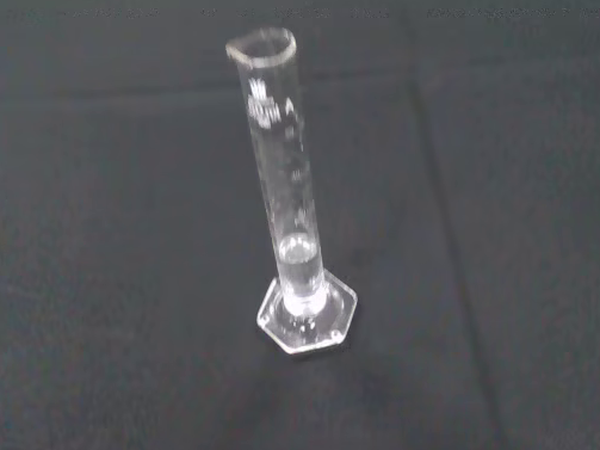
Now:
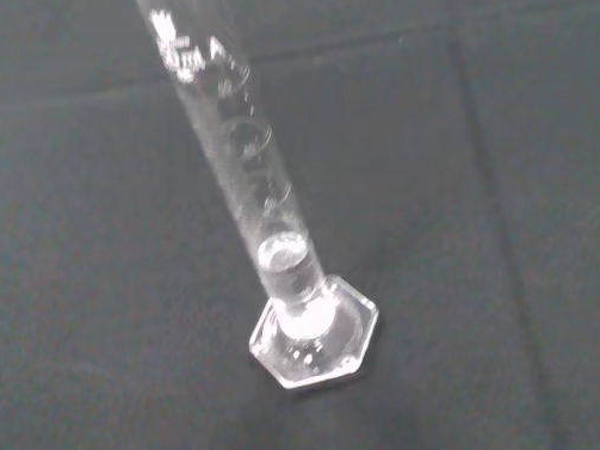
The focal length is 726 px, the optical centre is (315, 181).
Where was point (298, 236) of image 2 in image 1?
[312, 239]
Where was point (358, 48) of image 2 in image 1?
[333, 81]
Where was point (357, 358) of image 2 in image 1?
[342, 333]
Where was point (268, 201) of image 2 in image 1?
[300, 212]
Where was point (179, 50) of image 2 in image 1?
[264, 106]
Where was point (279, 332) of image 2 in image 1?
[282, 309]
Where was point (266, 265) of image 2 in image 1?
[284, 257]
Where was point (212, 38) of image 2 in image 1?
[287, 99]
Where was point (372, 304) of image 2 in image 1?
[353, 292]
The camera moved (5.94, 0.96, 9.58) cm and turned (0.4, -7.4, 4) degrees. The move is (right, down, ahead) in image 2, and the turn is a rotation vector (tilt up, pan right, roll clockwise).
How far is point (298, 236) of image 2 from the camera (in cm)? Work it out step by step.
Match in image 1: (312, 239)
Lens distortion: small
Without the rotation = (312, 239) rotated by (-0.4, 7.4, -4) degrees = (410, 241)
Shift in x = 410 - 298 = 112 px
Pixels from centre = 410 - 315 = 95 px
Depth = (focal length · move right - pixels from centre · move ahead) / shift = (726 · 5.94 - 95 · 9.58) / 112 = (4312.44 - 910.1) / 112 = 3402.34 / 112 = 30.4 cm
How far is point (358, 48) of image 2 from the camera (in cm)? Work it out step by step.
Match in image 1: (333, 81)
Lens distortion: small
Without the rotation = (333, 81) rotated by (-0.4, 7.4, -4) degrees = (421, 81)
Shift in x = 421 - 358 = 63 px
Pixels from centre = 421 - 315 = 106 px
Depth = (focal length · move right - pixels from centre · move ahead) / shift = (726 · 5.94 - 106 · 9.58) / 63 = (4312.44 - 1015.48) / 63 = 3296.96 / 63 = 52.3 cm
